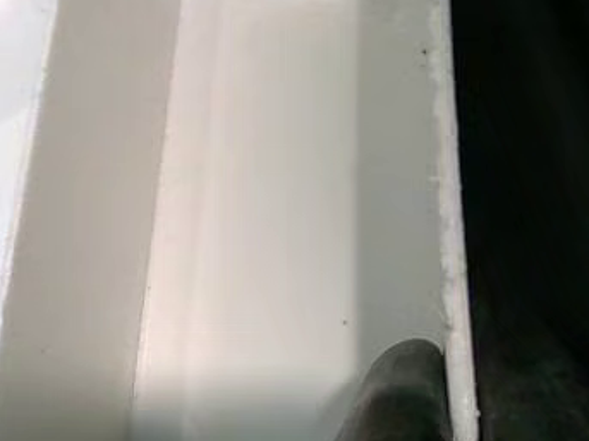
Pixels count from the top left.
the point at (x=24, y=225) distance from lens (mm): 125
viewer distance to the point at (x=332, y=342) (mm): 147
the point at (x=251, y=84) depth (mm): 186
